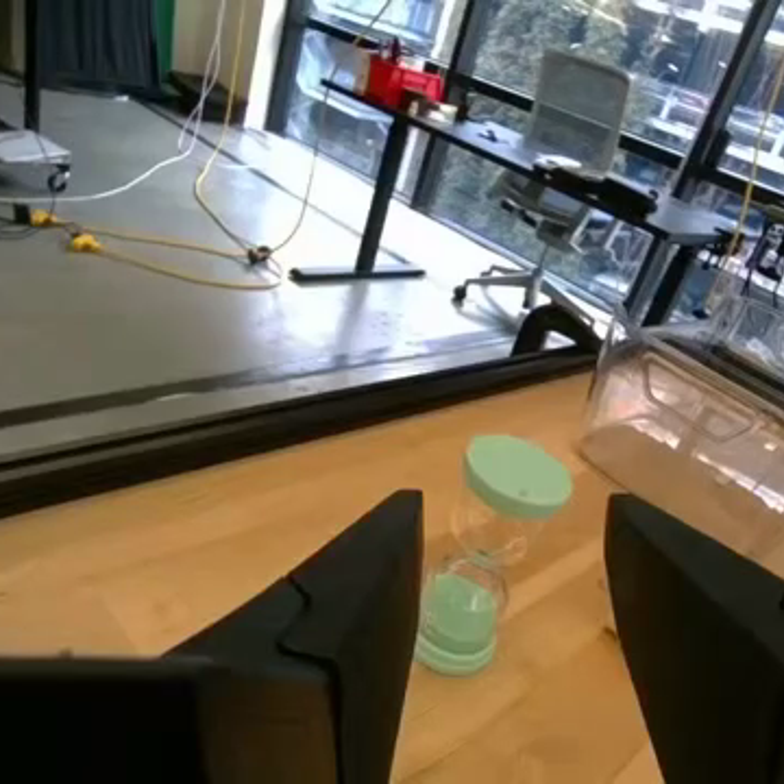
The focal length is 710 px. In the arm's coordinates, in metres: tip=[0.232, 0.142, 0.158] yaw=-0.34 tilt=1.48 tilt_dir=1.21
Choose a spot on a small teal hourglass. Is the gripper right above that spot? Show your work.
Small teal hourglass: pixel (484, 556)
Spot straight below the gripper: below the image
Gap right in the image: about 0.040 m
Gap up in the image: about 0.141 m
Image right, in the arm's axes = (cos(yaw), sin(yaw)) = (cos(-0.34), sin(-0.34)) = (0.943, -0.333)
Image up, in the arm's axes = (-sin(yaw), cos(yaw)) = (0.333, 0.943)
Move = gap right * image right + gap up * image up = 0.040 * (0.943, -0.333) + 0.141 * (0.333, 0.943) = (0.085, 0.120) m
Target = tip + move = (0.232, 0.142) + (0.085, 0.120) = (0.317, 0.262) m
Length of the move = sqrt(0.085^2 + 0.120^2) = 0.147 m
Lined up (within 0.02 m)? 0.147 >= 0.02, so no
